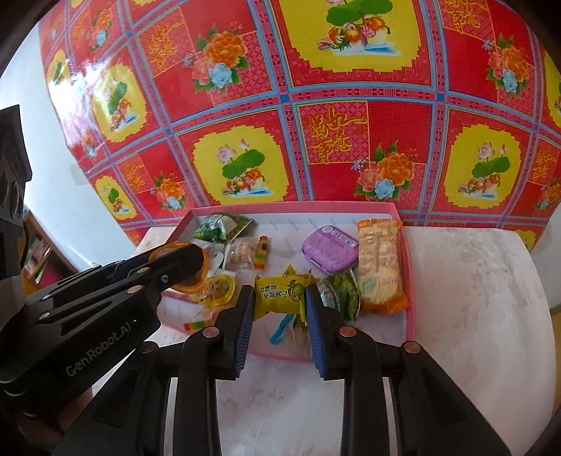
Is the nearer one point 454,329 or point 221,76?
point 454,329

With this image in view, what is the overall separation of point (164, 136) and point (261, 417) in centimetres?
31.3

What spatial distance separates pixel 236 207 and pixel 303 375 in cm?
21.7

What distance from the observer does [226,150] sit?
0.23m

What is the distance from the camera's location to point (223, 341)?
0.07 meters

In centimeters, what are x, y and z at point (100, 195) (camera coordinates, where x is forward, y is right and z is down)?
(33.5, -38.6, -8.4)

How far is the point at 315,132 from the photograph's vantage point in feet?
0.62

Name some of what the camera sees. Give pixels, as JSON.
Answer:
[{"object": "round table", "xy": [473, 298]}]

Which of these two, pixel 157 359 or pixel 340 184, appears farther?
pixel 340 184

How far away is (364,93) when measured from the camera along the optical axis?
0.491 ft

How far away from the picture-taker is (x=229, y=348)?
2.81 inches

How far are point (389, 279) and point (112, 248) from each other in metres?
0.71

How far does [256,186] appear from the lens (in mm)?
255

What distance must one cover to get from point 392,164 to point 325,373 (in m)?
0.20

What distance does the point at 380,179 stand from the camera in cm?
20.9

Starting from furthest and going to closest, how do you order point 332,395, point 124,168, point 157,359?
point 124,168, point 332,395, point 157,359

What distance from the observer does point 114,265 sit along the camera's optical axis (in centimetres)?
11.4

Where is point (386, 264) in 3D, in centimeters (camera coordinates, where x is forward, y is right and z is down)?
(16.9, 9.1, 2.5)
